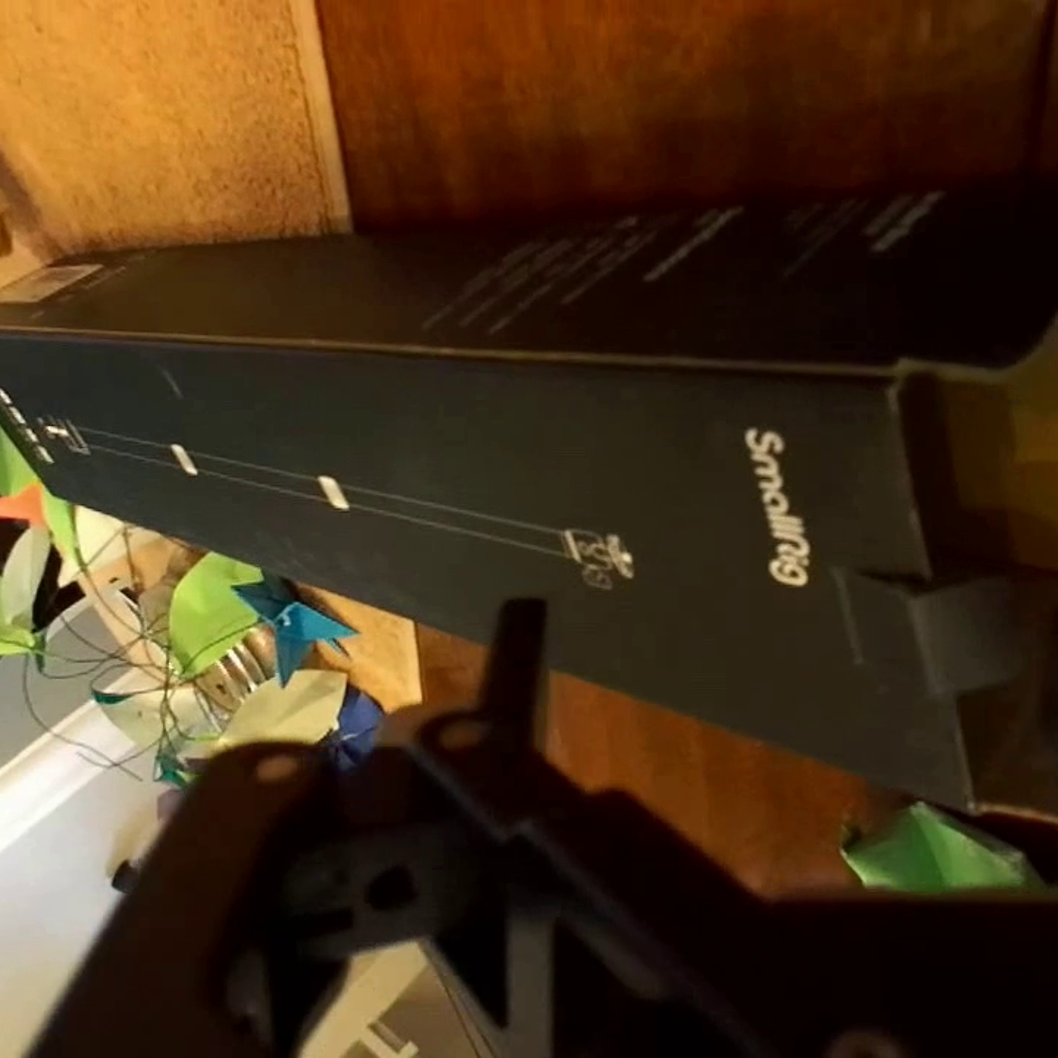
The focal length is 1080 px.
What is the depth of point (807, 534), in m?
0.168
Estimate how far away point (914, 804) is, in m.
0.309
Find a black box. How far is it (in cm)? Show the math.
Pixel: (470, 416)
Endpoints: (679, 212), (725, 724)
Apparent size = sqrt((725 - 679)**2 + (724 - 212)**2) = 514 px
Real size ~ 10.8 cm
Depth = focal length * real size / apparent size = 1080 * 10.8 / 514 = 22.7 cm
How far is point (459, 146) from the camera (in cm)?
27.8
